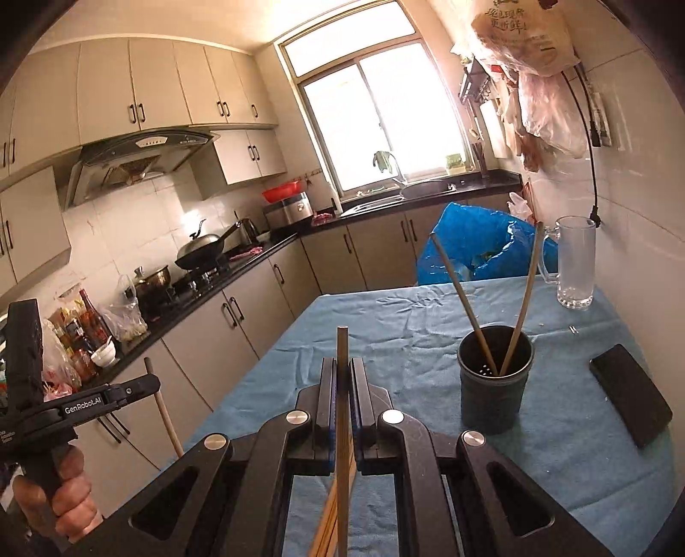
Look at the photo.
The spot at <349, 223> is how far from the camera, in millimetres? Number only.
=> 1572
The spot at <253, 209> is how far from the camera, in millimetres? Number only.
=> 2106
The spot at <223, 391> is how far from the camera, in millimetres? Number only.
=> 1090
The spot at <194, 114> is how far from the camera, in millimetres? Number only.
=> 1139
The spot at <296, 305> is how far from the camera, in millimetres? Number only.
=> 1665
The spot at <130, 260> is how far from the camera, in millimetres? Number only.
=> 1154
